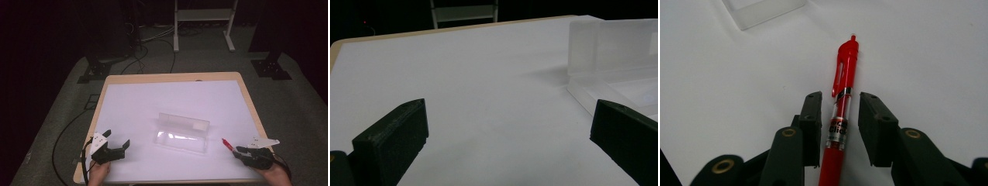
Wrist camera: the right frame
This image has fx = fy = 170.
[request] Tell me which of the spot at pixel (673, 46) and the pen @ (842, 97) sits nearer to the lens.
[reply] the pen @ (842, 97)
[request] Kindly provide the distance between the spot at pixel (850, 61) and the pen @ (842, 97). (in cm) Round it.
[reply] ~4 cm
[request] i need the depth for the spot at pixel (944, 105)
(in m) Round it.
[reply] ~0.12 m
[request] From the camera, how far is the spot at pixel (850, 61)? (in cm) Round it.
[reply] ~13 cm
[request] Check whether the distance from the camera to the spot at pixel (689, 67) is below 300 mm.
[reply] yes
